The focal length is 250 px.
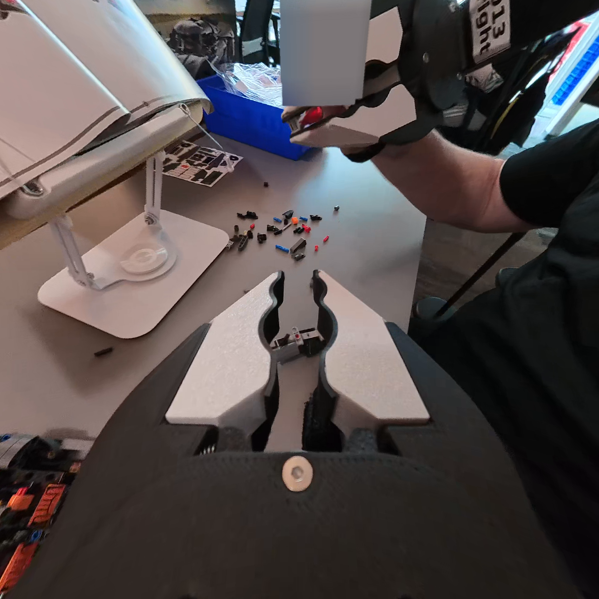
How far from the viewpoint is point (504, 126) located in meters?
1.68

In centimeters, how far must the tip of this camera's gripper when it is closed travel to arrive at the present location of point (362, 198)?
46.0

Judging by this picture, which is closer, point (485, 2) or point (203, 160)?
point (485, 2)

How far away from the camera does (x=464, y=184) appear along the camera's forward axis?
0.36 m

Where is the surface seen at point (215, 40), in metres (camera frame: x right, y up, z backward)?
(-0.201, 0.617, -0.599)

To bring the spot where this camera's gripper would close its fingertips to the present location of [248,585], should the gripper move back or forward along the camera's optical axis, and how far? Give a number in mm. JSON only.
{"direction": "back", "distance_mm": 115}

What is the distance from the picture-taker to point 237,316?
0.319 ft

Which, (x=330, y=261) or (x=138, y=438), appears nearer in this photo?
(x=138, y=438)

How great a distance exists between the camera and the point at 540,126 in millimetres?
3350

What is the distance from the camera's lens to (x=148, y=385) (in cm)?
7.1

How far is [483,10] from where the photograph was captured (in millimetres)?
169

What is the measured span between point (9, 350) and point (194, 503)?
38.4cm

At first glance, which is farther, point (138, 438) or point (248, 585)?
point (138, 438)

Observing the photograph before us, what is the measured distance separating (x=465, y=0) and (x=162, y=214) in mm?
448

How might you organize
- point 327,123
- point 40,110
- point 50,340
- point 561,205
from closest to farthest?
point 327,123 → point 40,110 → point 50,340 → point 561,205

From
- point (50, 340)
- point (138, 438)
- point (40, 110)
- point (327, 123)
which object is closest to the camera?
point (138, 438)

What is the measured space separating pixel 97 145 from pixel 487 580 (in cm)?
32.4

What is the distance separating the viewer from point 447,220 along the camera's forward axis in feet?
1.36

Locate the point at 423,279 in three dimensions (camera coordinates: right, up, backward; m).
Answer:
(0.738, 0.122, -1.495)

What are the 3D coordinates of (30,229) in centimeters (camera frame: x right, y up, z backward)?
(-20.1, 5.2, -18.8)

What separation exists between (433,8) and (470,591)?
27.8 cm

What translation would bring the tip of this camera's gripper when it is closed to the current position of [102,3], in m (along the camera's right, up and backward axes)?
(-0.192, 0.273, -0.093)

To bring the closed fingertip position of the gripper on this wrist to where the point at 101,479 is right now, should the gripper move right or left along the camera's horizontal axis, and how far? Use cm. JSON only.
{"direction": "left", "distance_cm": 4.1}

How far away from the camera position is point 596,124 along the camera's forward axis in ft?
0.94

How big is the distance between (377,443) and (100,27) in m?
0.39

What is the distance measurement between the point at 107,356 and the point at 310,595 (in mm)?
334

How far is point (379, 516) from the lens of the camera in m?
0.04
